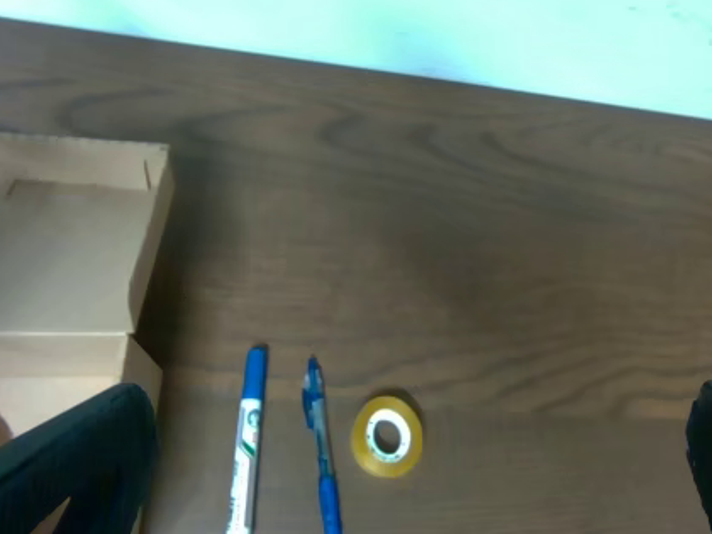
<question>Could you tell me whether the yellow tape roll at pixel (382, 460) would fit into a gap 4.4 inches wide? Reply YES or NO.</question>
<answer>YES</answer>
